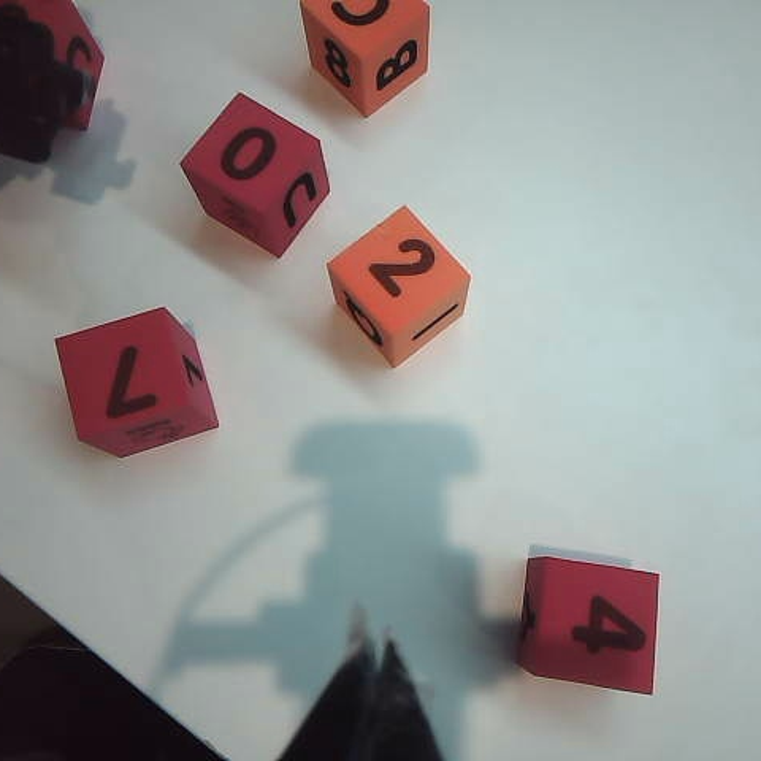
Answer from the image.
Question: What's the minimum gripper opening that fits around the orange block near (400, 286)?
(A) 35mm
(B) 21mm
(C) 59mm
Answer: (C) 59mm

Question: I need the width of the red block near (137, 384).
(A) 122mm
(B) 62mm
(C) 173mm
(D) 87mm
Answer: (B) 62mm

Question: Checking: how far is the orange block near (400, 286) from my camera right now?
(A) 175mm
(B) 349mm
Answer: (B) 349mm

Question: how far apart the orange block near (400, 286) and the red block near (137, 384)
(A) 1009mm
(B) 256mm
(C) 129mm
(D) 508mm
Answer: (C) 129mm

